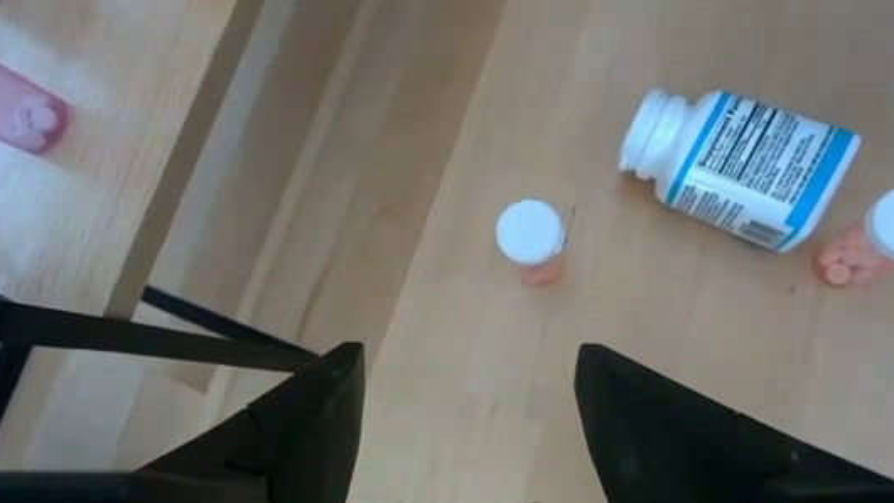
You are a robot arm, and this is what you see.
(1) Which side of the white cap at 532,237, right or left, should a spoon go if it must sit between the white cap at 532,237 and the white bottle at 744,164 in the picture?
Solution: Right
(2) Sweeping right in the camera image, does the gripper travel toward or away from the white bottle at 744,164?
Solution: Toward
